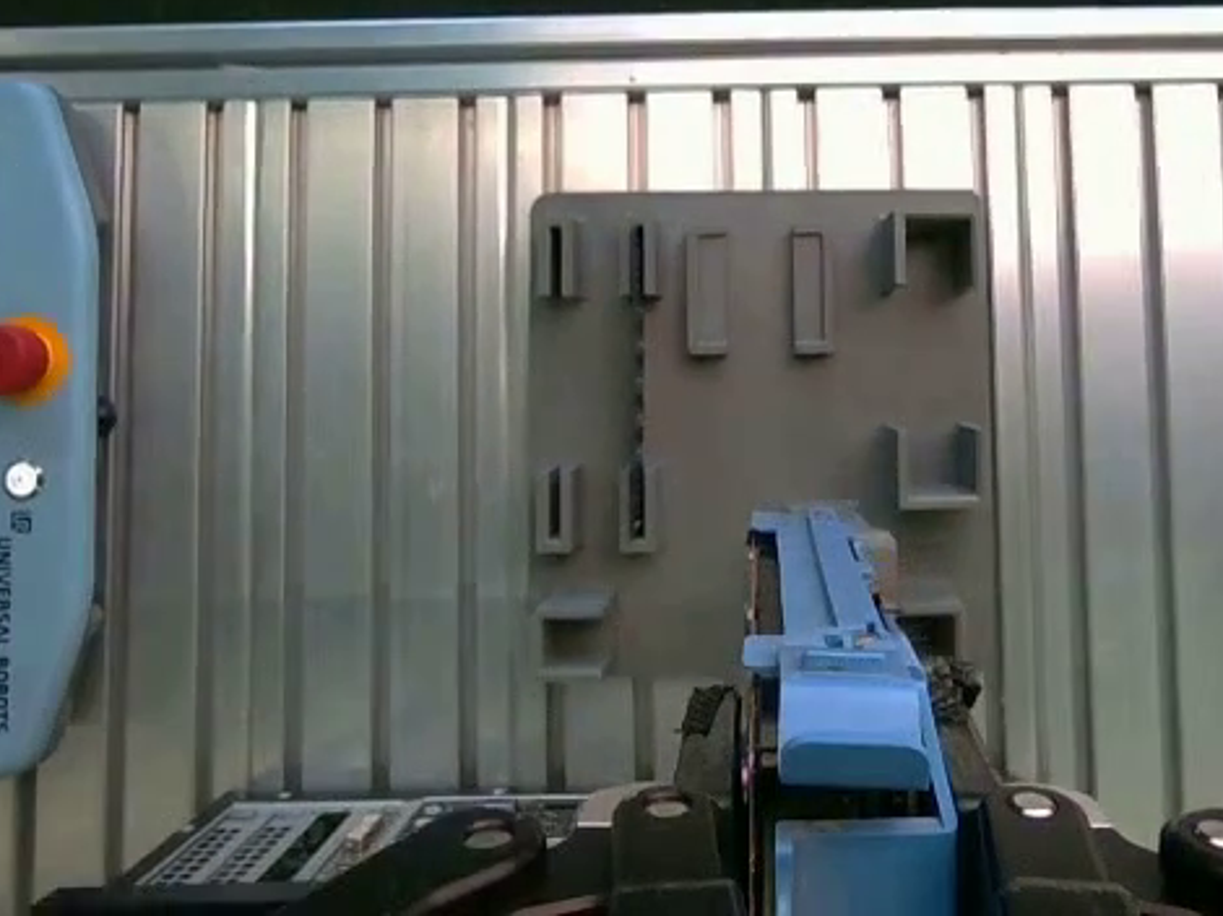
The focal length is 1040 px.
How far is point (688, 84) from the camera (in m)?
0.479
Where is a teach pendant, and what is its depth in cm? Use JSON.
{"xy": [11, 422], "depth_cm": 42.5}
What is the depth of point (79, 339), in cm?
42.8
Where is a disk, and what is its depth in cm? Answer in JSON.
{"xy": [831, 657], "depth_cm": 14.3}
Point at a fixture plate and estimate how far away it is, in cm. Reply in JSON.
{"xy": [766, 422], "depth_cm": 46.2}
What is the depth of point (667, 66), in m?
0.479
